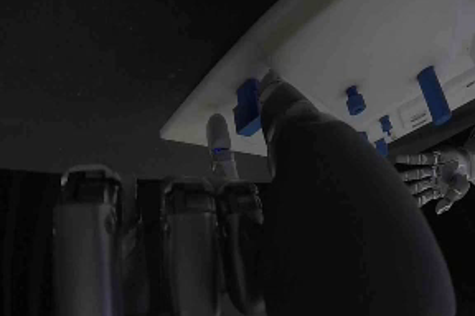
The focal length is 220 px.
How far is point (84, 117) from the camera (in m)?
0.129
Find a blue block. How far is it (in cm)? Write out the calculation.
Location: (434, 97)
Endpoints: (424, 70), (444, 122)
Span in the image = √((444 − 424)² + (122 − 70)²) = 56 px
Physical span ≈ 3.8 cm
Distance from the camera = focal length × physical span / span in the image = 220 × 3.8 / 56 = 14.9 cm
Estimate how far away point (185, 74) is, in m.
0.133
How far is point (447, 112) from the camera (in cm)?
14.3
